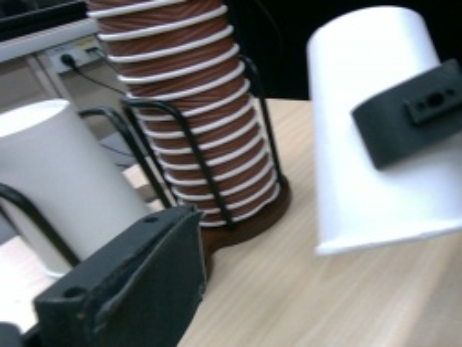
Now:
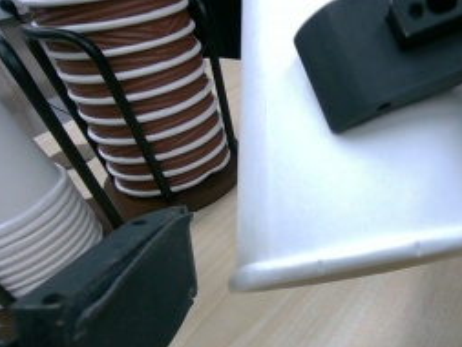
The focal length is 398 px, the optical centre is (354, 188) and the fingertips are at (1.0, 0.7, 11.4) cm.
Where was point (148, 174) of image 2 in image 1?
[215, 208]
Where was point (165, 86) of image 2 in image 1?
[227, 137]
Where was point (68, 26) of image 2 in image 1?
[157, 96]
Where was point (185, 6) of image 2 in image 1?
[242, 70]
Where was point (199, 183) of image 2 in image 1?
[255, 214]
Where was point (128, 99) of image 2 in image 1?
[200, 149]
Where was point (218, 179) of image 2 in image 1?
[270, 210]
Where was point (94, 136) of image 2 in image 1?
[170, 179]
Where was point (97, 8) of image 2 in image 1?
[178, 81]
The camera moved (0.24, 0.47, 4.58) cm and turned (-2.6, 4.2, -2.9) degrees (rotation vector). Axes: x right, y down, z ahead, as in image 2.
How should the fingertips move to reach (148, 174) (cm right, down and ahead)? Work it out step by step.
In image 1: (215, 208)
Lens distortion: small
Corrected for the turn = (215, 208) rotated by (2.6, -4.2, 2.9) degrees = (181, 182)
Shift in x = 181 - 148 = 33 px
Pixels from centre = 181 - 354 = -173 px
Depth = (focal length * move right - pixels from centre * move ahead) / shift = (398 * 0.24 - (-173) * 4.58) / 33 = (95.52 - (-792.34)) / 33 = 887.86 / 33 = 26.9 cm
Right of the camera = (x - centre x) * depth / focal length = (148 - 354) * 26.9 / 398 = -13.9 cm
Down from the camera = (y - centre y) * depth / focal length = (174 - 188) * 26.9 / 398 = -0.9 cm
From the fingertips = (right, down, depth) - fingertips = (-13.9, -0.9, 26.9) - (1.0, 0.7, 11.4) = (-14.9, -1.6, 15.5) cm
If I closed now, would that point be between the fingertips? no
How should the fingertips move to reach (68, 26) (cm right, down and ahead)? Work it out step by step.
In image 1: (157, 96)
Lens distortion: small
Corrected for the turn = (157, 96) rotated by (2.6, -4.2, 2.9) degrees = (122, 61)
Shift in x = 122 - 68 = 54 px
Pixels from centre = 122 - 354 = -232 px
Depth = (focal length * move right - pixels from centre * move ahead) / shift = (398 * 0.24 - (-232) * 4.58) / 54 = (95.52 - (-1062.56)) / 54 = 1158.08 / 54 = 21.4 cm
Right of the camera: about -15.5 cm
Down from the camera: about -8.9 cm
From the fingertips = (right, down, depth) - fingertips = (-15.5, -8.9, 21.4) - (1.0, 0.7, 11.4) = (-16.5, -9.6, 10.0) cm
If I closed now, would that point be between the fingertips? no
